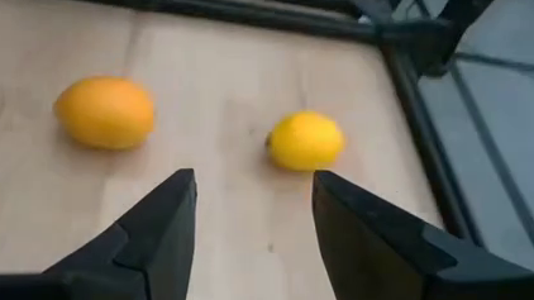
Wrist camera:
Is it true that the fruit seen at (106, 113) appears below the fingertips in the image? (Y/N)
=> N
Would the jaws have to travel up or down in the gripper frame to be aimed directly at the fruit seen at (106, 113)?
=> down
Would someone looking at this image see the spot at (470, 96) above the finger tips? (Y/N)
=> Y
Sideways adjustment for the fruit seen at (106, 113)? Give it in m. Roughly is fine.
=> left by 0.09 m
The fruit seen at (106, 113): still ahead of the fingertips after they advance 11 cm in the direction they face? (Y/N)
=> Y
